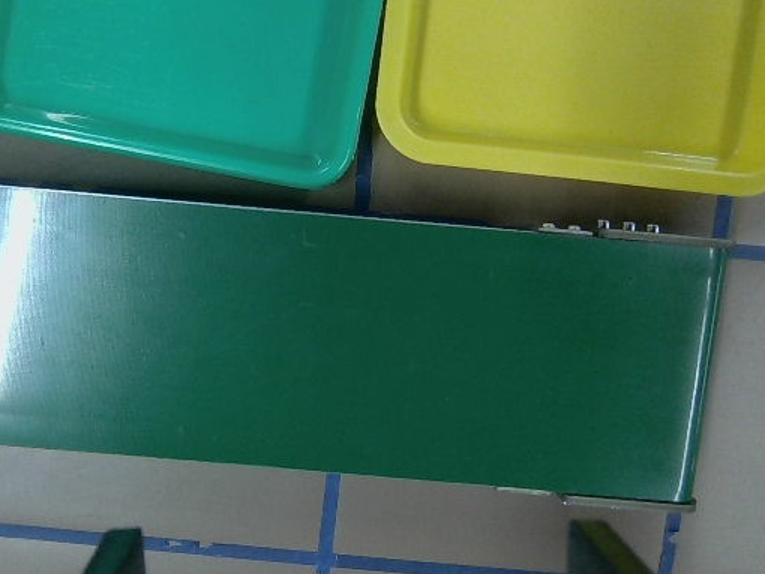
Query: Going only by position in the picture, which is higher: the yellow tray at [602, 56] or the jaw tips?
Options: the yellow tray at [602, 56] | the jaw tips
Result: the yellow tray at [602, 56]
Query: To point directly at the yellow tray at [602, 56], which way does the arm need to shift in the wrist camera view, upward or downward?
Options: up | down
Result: up
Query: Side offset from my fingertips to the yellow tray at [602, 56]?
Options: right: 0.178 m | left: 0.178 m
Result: right: 0.178 m
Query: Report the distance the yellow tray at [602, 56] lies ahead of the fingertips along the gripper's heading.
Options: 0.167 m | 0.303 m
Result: 0.303 m
